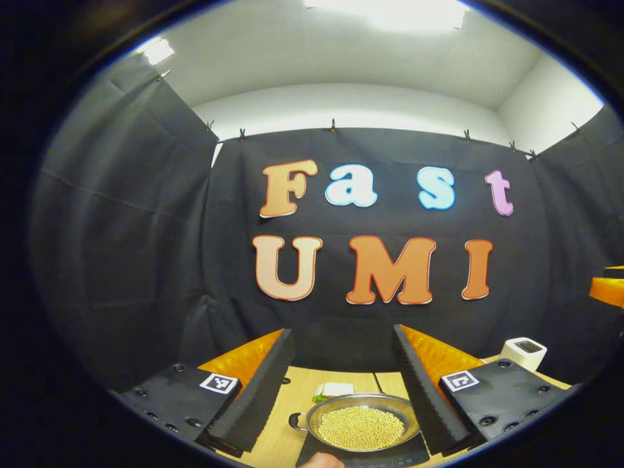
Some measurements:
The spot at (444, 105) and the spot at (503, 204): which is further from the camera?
spot at (444, 105)

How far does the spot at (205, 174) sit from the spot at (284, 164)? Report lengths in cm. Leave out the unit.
54.2

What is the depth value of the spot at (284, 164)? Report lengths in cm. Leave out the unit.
117.7

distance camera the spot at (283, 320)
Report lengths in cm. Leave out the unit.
89.5

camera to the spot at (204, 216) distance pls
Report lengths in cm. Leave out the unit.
110.8

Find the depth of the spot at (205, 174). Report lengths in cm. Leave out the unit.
120.0

